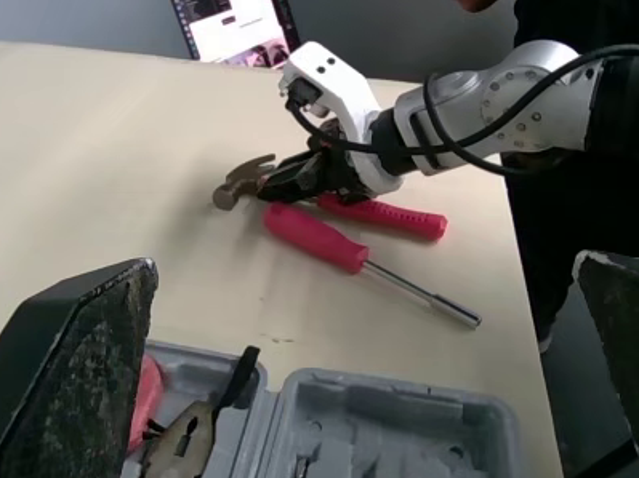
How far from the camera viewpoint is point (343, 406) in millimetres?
329

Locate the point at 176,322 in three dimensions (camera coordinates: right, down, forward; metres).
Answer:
(-0.087, 0.051, 0.387)

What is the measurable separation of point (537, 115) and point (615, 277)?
0.284 metres

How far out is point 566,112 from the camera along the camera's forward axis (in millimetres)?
342

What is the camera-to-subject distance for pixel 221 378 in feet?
1.093

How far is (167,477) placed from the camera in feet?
0.927

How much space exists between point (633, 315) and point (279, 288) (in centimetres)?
33.8

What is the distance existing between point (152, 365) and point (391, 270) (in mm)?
178

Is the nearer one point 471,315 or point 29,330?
point 29,330

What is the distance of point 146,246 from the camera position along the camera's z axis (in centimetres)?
44.9

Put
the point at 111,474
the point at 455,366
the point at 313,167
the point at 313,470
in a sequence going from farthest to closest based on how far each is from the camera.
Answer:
the point at 313,167, the point at 455,366, the point at 313,470, the point at 111,474

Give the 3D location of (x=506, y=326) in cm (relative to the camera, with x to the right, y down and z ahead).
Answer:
(11.7, 5.5, 39.8)

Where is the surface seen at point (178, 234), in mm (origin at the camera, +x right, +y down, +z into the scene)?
(-103, -4, 461)

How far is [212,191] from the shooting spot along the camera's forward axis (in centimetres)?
51.2

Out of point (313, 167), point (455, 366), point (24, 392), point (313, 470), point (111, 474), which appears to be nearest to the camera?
point (24, 392)

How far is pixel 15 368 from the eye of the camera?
0.210 feet

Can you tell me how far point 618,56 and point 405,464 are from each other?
235 mm

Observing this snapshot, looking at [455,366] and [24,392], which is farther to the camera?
[455,366]

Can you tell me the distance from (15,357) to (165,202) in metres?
0.443

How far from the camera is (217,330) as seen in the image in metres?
0.383

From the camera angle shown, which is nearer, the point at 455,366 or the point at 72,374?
the point at 72,374

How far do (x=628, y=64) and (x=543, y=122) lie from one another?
0.169 ft

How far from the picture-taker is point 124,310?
0.087 meters
